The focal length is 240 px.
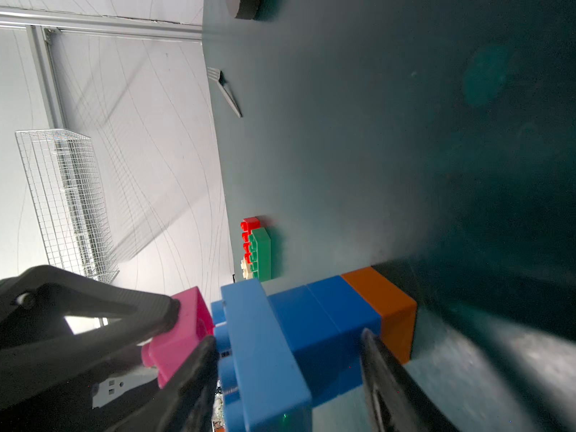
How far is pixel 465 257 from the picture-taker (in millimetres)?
84

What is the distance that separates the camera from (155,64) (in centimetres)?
75.0

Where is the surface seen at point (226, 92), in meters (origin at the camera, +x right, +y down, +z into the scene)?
(-0.106, -0.196, 0.408)

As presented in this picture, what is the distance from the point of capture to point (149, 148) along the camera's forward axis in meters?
0.793

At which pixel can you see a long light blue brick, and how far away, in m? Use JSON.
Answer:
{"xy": [259, 336], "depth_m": 0.083}

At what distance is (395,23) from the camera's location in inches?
3.87

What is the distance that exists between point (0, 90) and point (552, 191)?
1.077 m

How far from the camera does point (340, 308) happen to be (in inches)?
4.10

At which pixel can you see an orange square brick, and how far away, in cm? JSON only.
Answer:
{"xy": [389, 303], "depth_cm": 10.5}

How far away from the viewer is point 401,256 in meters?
0.110

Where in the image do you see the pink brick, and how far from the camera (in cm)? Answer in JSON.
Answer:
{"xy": [187, 324], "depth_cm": 10.3}

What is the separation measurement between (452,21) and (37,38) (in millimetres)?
1003

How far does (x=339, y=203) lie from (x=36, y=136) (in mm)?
934

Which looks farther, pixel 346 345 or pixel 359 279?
pixel 359 279

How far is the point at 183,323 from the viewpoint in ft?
0.341

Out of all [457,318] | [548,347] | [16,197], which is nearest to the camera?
[548,347]

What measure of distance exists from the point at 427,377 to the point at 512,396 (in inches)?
1.26

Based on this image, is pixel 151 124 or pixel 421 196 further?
pixel 151 124

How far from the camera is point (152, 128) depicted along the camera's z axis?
2.571 ft

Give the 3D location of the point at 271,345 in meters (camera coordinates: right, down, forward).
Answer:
(-0.005, 0.039, 0.079)
